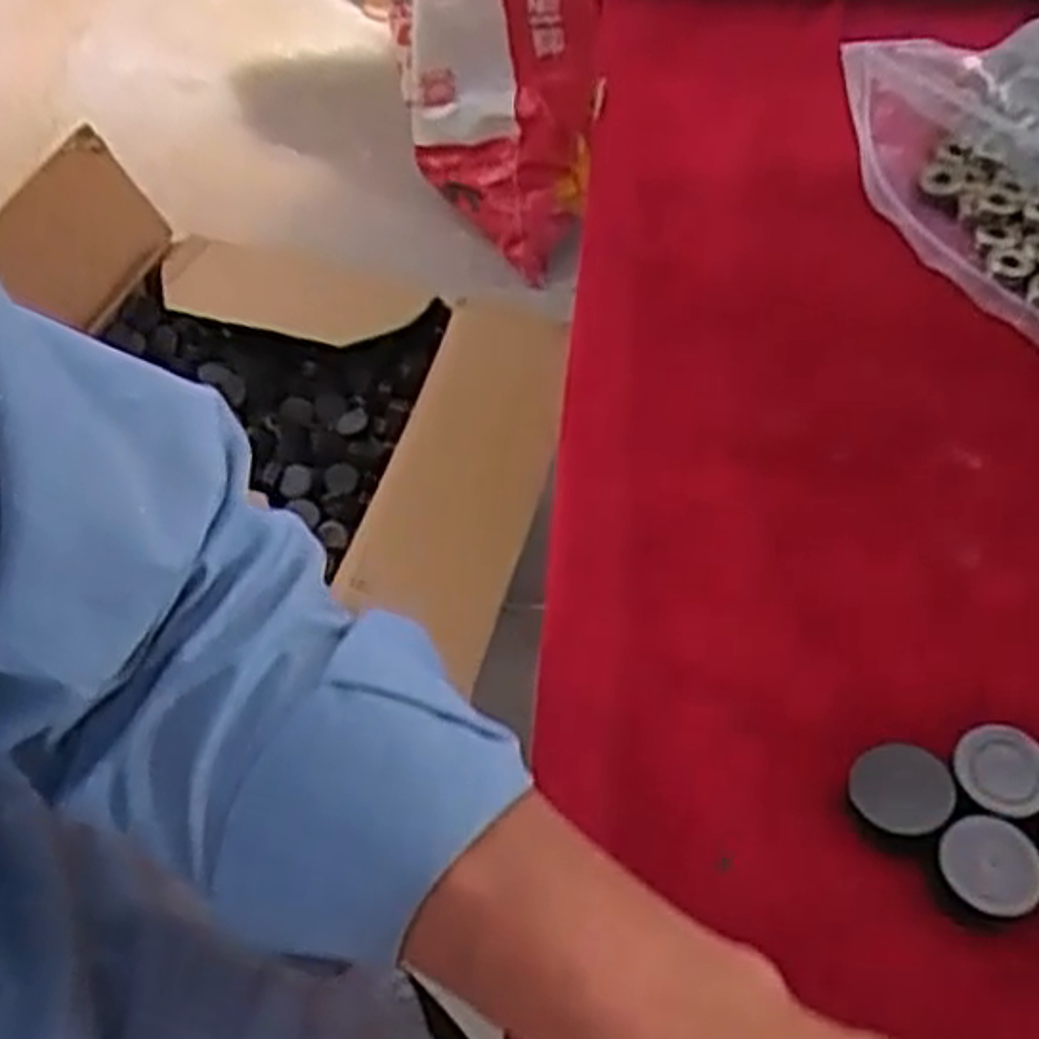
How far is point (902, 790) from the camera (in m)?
0.396
